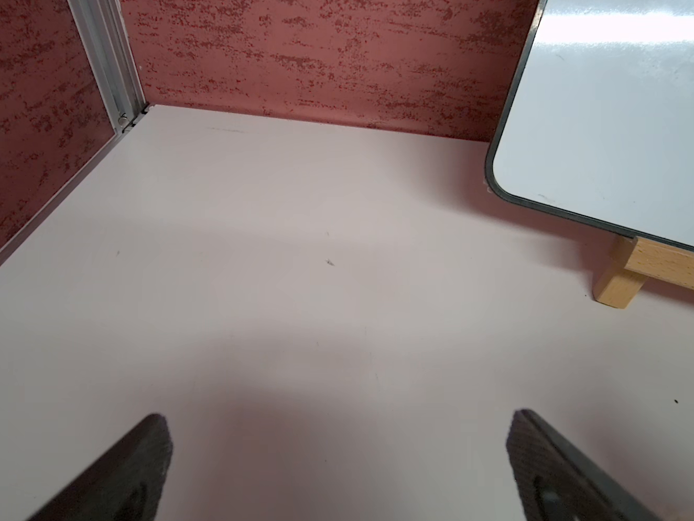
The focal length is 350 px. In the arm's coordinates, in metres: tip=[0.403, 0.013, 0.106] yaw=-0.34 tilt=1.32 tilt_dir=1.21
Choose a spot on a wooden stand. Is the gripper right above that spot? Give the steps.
Wooden stand: pixel (614, 290)
Going straight down, the gripper lands at: (320, 519)
Gap right in the picture ≈ 0.205 m
Gap up in the picture ≈ 0.123 m
Picture right, in the arm's axes = (cos(yaw), sin(yaw)) = (cos(-0.34), sin(-0.34)) = (0.943, -0.333)
Picture up, in the arm's axes = (-sin(yaw), cos(yaw)) = (0.333, 0.943)
Move = gap right · picture right + gap up · picture up = 0.205 · (0.943, -0.333) + 0.123 · (0.333, 0.943) = (0.234, 0.048) m
New position = tip + move = (0.403, 0.013) + (0.234, 0.048) = (0.637, 0.061) m
Distance to move = √(0.234² + 0.048²) = 0.239 m
Lined up (within 0.02 m)? 0.239 ≥ 0.02, so no
